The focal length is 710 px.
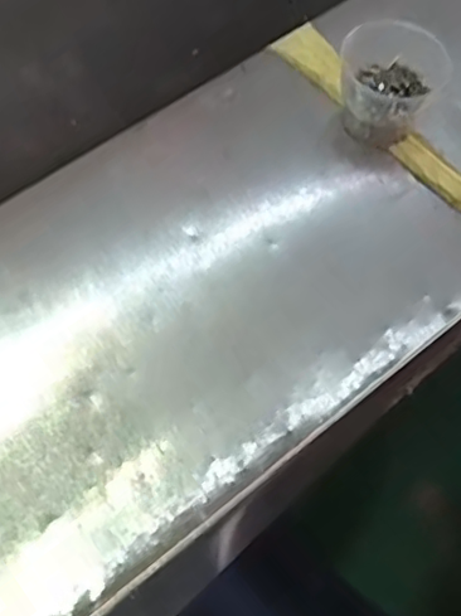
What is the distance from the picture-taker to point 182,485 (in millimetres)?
359

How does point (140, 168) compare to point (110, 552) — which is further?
point (140, 168)

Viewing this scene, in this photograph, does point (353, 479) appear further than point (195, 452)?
Yes

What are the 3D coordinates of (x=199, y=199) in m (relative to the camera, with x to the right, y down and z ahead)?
(-0.018, -0.065, 0.428)

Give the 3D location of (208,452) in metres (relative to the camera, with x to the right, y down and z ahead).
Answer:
(-0.011, 0.075, 0.366)

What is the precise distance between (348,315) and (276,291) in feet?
0.138

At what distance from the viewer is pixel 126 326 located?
15.43 inches

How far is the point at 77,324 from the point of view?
1.285ft

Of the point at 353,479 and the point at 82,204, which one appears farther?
the point at 353,479

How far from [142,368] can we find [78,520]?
0.085 m

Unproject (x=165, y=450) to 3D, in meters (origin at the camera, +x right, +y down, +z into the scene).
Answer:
(-0.034, 0.074, 0.368)

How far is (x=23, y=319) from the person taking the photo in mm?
392

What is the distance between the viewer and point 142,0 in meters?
0.566

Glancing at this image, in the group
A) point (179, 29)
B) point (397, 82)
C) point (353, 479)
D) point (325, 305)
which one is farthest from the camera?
point (353, 479)

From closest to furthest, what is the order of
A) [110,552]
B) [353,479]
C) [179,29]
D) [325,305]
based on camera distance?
[110,552], [325,305], [179,29], [353,479]

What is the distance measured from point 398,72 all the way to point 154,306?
0.210 m

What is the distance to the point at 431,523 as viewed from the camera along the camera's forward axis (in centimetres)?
96.1

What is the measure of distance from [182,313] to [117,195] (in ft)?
0.276

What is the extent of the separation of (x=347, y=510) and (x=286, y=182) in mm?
650

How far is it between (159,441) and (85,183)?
0.163m

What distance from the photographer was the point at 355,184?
0.436 metres

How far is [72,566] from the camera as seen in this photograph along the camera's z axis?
34.0 cm

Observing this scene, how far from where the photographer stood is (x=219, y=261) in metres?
0.411
